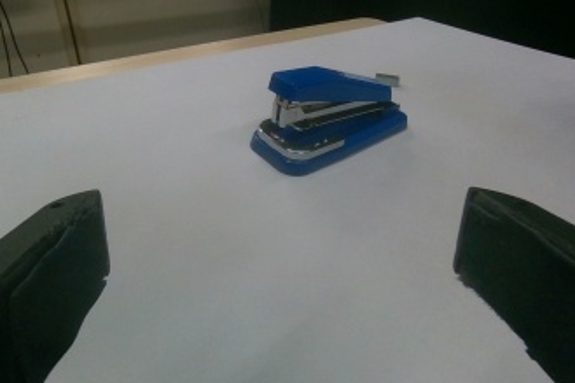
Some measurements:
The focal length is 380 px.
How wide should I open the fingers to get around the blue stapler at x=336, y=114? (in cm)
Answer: It measures about 7.1 cm.
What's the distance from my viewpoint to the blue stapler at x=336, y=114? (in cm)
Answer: 28.0 cm.
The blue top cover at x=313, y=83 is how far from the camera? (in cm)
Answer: Close to 25.0 cm.
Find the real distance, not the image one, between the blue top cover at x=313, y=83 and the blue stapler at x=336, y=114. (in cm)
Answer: Around 4.1 cm, point to point.
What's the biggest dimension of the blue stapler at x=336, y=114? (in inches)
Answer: I make the blue stapler at x=336, y=114 about 4.2 in.
